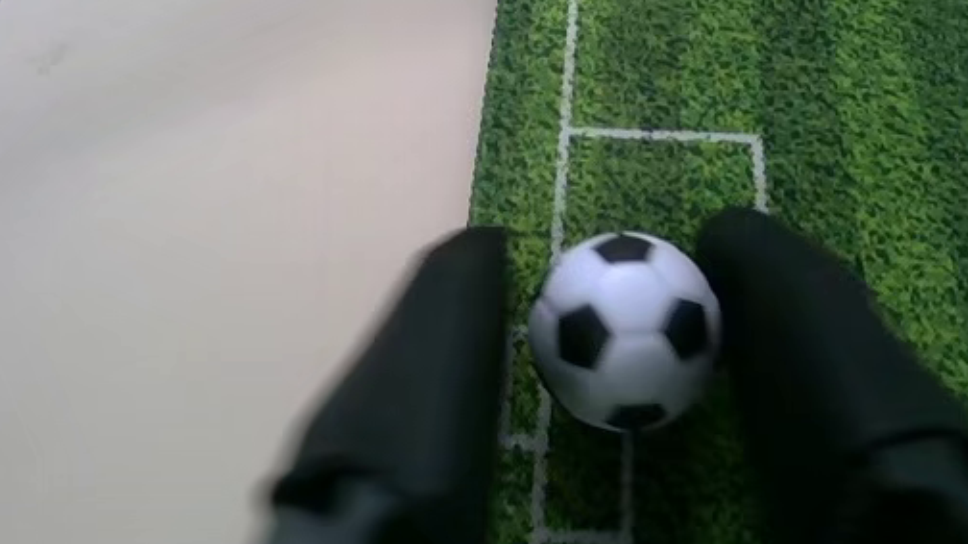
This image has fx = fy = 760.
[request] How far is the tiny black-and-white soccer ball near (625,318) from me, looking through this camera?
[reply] Approx. 8.0 cm.
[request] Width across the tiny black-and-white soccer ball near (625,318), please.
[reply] Approx. 2.1 cm.
